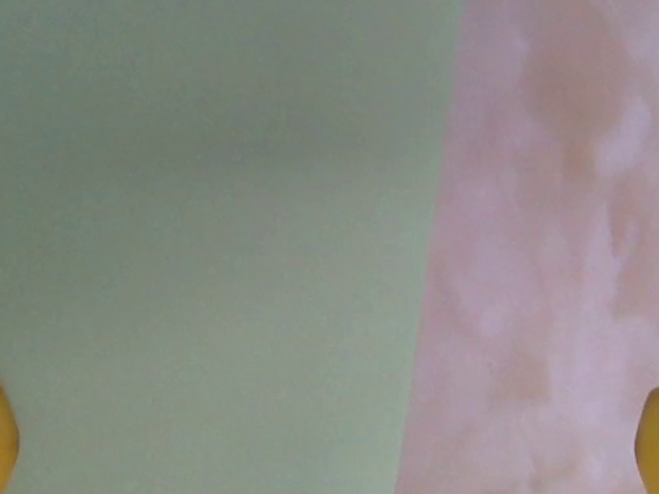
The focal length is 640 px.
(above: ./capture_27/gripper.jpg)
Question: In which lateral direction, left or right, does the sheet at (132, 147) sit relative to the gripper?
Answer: left

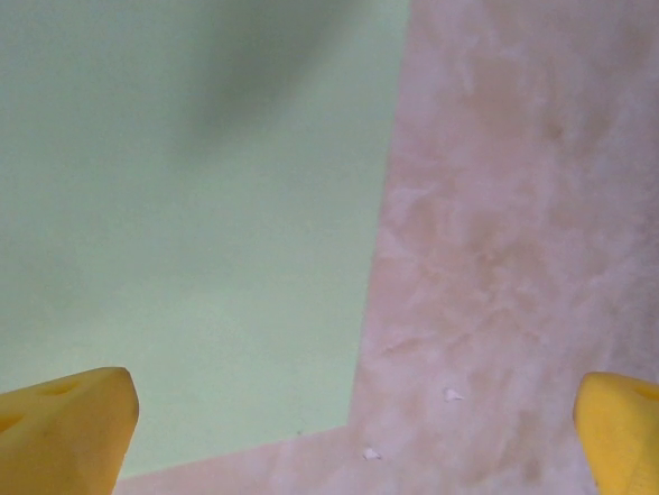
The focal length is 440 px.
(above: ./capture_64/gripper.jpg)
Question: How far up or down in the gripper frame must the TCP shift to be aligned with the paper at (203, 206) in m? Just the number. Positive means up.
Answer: 0.022

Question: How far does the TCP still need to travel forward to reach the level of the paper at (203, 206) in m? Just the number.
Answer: 0.048

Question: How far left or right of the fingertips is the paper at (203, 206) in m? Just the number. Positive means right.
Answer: -0.044

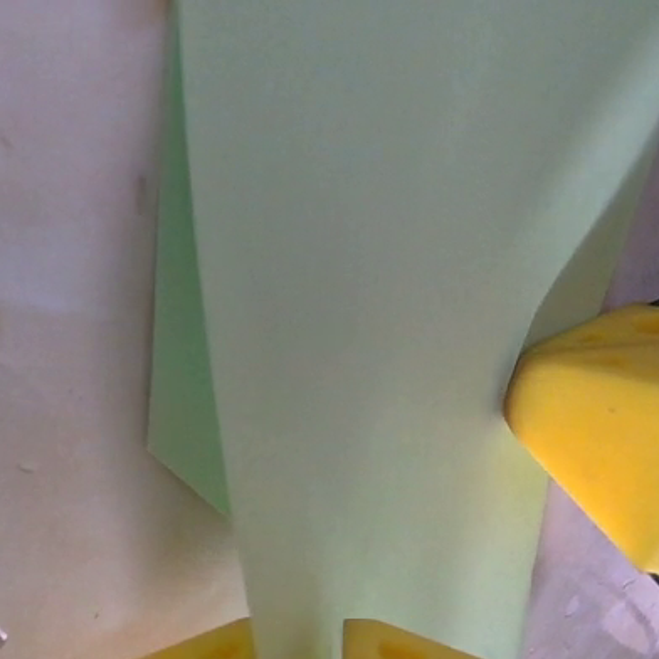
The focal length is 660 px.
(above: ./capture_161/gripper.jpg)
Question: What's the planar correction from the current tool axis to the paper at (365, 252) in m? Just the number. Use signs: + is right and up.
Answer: 0.007, 0.052

